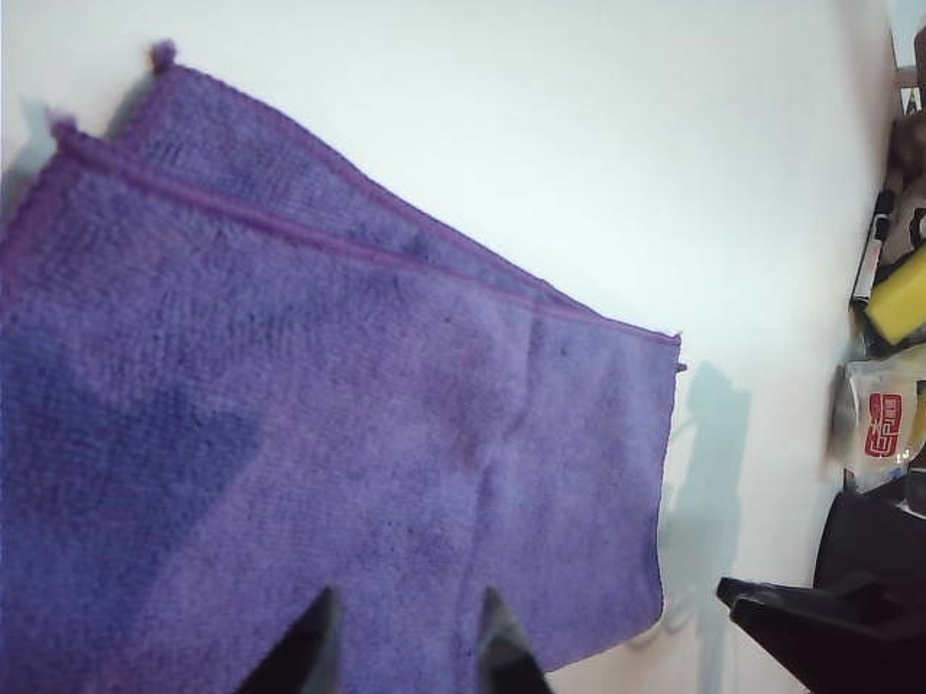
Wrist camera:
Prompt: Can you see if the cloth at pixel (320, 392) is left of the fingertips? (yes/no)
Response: yes

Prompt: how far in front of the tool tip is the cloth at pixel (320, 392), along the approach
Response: roughly 6.1 centimeters

